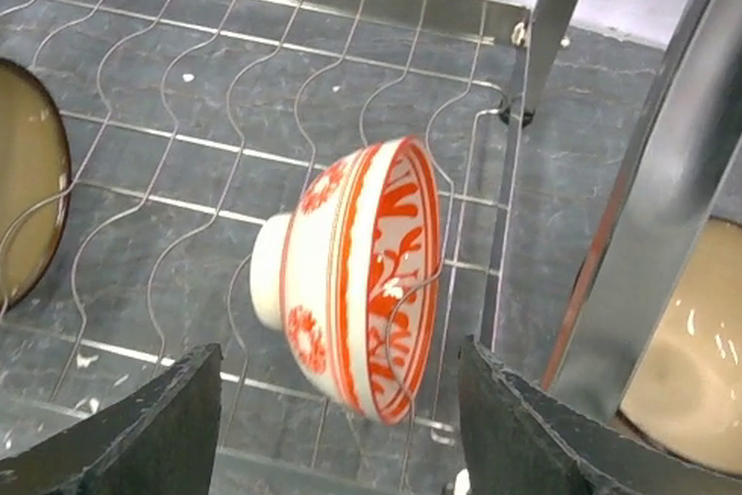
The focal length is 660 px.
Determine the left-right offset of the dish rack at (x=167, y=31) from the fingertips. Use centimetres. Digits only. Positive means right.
-12.2
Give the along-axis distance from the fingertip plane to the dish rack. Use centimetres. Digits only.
33.9
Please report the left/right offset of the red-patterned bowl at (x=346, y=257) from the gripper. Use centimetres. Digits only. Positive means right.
+0.2
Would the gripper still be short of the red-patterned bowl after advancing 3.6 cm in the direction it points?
yep
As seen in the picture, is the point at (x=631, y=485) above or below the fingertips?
below
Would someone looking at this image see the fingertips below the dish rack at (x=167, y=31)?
yep
